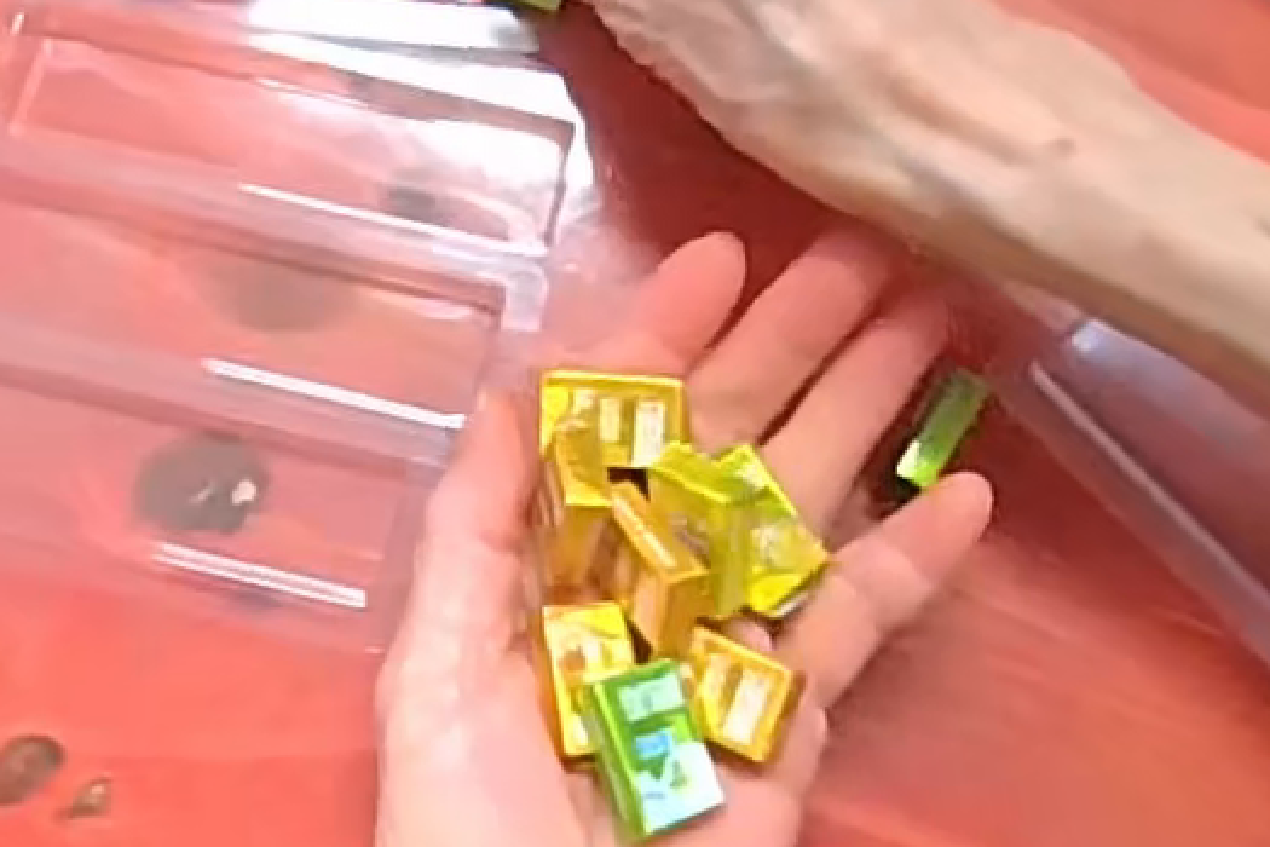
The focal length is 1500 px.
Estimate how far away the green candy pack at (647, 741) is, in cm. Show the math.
Edges: (620, 671), (678, 831)
Actual size ≈ 2.8 cm
Size in the image = √((678 − 620)² + (831 − 671)²) = 170 px
Distance from the camera = focal length × actual size ÷ size in the image = 1500 × 2.8 ÷ 170 = 24.7 cm
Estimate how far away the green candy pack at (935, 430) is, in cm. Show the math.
Edges: (971, 370), (907, 493)
Actual size ≈ 2.7 cm
Size in the image = √((971 − 907)² + (493 − 370)²) = 139 px
Distance from the camera = focal length × actual size ÷ size in the image = 1500 × 2.7 ÷ 139 = 29.1 cm
